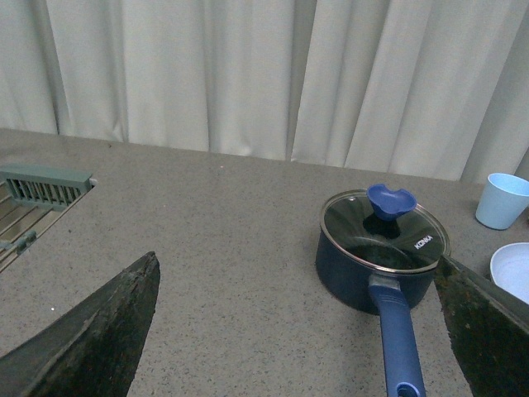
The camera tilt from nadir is 57°.
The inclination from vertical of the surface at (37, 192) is 5°.
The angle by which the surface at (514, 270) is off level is 19°.
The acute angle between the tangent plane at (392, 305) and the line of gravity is 71°.
